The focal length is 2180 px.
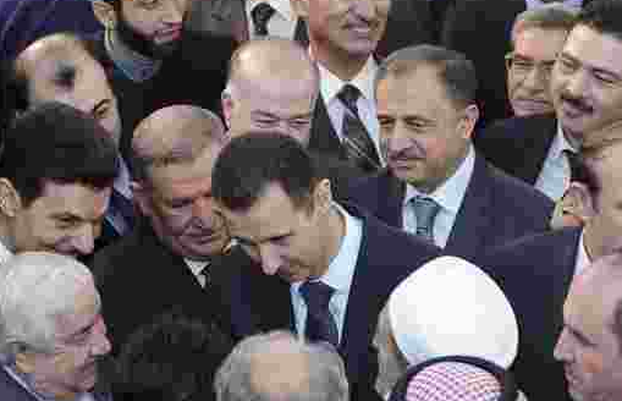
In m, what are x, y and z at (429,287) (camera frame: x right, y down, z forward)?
(0.21, 0.16, 3.94)

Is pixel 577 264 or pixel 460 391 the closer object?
pixel 460 391

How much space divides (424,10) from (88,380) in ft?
7.45

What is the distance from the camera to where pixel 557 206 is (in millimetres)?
5164

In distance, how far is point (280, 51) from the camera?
5.22 metres

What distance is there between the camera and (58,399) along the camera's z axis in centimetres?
430

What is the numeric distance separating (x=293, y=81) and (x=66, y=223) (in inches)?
27.8

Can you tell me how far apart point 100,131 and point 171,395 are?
1.17 metres

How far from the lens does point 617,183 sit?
4846mm

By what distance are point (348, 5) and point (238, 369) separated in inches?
84.7

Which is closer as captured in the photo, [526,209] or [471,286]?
[471,286]

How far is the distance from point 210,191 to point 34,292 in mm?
738

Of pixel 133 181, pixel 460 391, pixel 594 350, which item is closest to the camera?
pixel 460 391

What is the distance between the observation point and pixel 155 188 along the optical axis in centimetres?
494

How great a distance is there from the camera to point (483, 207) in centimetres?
520

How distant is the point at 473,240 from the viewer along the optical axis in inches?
203

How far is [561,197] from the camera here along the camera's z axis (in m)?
5.55

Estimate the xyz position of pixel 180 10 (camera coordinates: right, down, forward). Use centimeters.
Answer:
(-34, -49, 566)

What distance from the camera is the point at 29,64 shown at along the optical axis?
5.28 m

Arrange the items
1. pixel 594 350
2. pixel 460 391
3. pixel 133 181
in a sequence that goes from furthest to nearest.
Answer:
1. pixel 133 181
2. pixel 594 350
3. pixel 460 391

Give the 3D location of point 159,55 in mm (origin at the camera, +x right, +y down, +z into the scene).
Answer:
(-392, -375, 5643)

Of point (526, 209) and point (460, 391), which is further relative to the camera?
point (526, 209)

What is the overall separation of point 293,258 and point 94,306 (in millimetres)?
515
